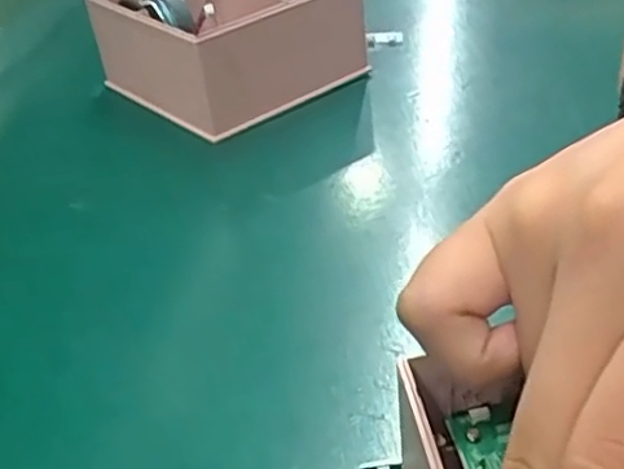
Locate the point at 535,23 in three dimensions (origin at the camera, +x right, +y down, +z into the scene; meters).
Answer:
(0.207, -0.195, 0.749)

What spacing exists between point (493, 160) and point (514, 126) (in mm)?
38

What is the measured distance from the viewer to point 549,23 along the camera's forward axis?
0.751 metres

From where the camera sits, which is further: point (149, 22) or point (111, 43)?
point (111, 43)

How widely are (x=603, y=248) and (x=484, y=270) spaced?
0.032m

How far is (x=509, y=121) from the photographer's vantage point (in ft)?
2.591

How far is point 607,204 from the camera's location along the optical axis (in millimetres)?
126

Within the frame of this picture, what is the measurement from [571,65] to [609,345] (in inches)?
27.43

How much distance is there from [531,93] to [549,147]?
6.1 centimetres

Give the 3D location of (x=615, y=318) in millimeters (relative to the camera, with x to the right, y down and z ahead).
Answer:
(46, 13, 121)

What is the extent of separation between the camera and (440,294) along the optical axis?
0.495 feet

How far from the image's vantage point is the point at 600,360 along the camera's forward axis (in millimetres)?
120

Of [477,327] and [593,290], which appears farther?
[477,327]

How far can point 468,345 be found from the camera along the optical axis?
15.1cm

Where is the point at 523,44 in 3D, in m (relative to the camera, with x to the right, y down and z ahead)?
(0.198, -0.177, 0.755)

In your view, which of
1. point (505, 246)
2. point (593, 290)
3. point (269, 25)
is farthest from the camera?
point (269, 25)

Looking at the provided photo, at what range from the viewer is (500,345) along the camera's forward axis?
6.03 inches

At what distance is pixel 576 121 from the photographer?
784mm

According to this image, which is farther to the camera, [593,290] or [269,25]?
[269,25]

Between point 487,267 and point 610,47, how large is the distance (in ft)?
2.214

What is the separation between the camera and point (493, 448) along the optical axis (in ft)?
0.584

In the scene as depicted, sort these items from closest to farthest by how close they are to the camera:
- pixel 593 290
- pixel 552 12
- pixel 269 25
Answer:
1. pixel 593 290
2. pixel 269 25
3. pixel 552 12

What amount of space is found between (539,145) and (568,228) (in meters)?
0.700
